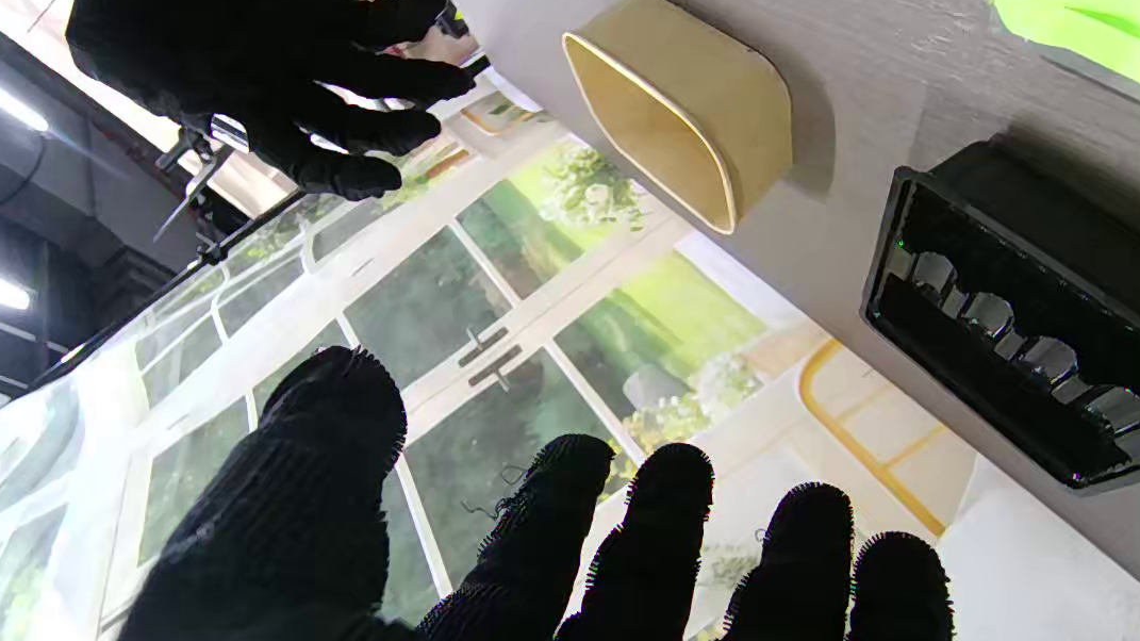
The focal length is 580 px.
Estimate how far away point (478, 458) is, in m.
0.594
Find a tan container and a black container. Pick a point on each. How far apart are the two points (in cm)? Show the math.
Tan container: at (684, 93), depth: about 32.1 cm
Black container: at (1095, 345), depth: about 22.5 cm
Difference across the image: about 19.9 cm
Depth difference = 32.1 - 22.5 = 9.6 cm
Straight-line distance = sqrt(difference across the image^2 + depth difference^2) = sqrt(19.9^2 + 9.6^2) = 22.1 cm
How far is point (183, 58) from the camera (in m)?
0.255
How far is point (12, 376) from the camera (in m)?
3.071
